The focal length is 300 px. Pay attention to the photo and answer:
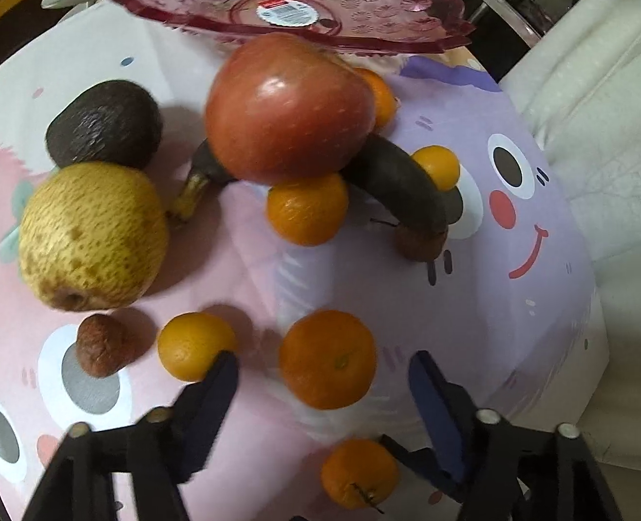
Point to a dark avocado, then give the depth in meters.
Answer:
(103,119), 0.098 meters

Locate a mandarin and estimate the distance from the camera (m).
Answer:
(327, 360), 0.117 m

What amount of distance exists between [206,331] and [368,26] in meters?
0.267

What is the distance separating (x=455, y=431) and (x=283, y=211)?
107 millimetres

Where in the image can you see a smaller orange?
(193, 345)

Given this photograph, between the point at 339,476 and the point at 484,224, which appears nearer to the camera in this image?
the point at 339,476

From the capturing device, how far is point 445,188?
174mm

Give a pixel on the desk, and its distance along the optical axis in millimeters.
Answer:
(494, 319), 186 millimeters

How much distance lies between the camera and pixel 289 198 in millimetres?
126

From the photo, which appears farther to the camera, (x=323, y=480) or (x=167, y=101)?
(x=167, y=101)

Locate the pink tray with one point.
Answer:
(293, 2)

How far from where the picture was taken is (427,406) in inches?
3.41

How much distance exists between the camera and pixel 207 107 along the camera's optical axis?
95 mm

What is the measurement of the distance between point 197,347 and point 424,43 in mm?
193

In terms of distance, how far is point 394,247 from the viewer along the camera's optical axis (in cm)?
17.5

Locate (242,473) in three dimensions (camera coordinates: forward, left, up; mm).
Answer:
(127, 42, -113)

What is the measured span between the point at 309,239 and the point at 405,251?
0.199ft

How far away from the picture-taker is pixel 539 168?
244mm

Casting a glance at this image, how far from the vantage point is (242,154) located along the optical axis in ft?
0.308

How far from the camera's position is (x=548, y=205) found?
235mm

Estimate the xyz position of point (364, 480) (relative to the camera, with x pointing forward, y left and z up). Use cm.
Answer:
(11.3, -2.1, -10.3)

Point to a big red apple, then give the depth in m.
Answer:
(288, 105), 0.082 m
